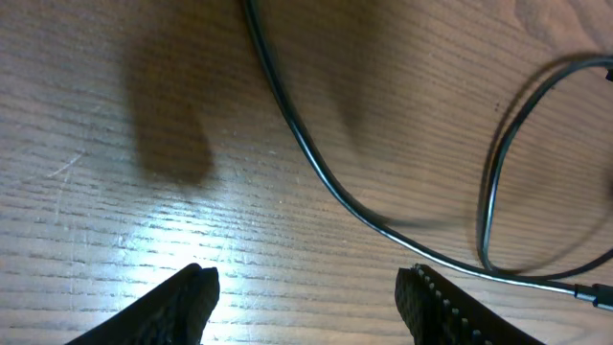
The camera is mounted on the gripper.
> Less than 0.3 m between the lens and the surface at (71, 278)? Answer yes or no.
yes
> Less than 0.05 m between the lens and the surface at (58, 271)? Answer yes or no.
no
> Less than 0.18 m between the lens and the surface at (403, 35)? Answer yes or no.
yes
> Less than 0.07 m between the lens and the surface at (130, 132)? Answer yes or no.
no
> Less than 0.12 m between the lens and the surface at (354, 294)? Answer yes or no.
no
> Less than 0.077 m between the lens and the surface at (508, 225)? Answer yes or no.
no
